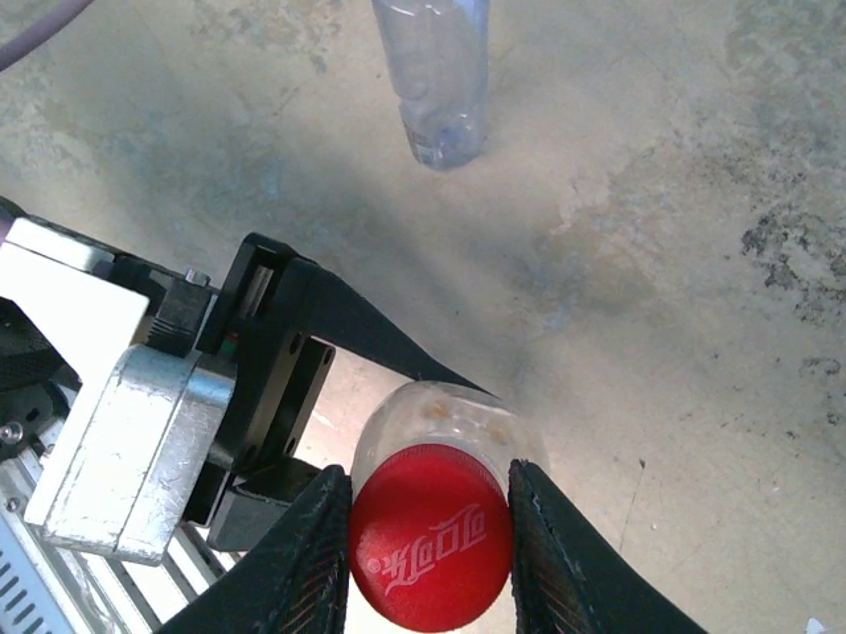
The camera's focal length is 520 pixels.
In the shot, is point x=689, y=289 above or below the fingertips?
Point x=689, y=289 appears above the fingertips in the shot.

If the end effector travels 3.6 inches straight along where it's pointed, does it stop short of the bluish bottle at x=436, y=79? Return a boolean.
true

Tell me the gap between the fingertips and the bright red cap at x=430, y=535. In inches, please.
The fingertips are 0.4 inches from the bright red cap at x=430, y=535.

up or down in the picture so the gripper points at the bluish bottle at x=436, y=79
Looks like up.

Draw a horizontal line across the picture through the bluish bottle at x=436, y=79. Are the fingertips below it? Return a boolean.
True.

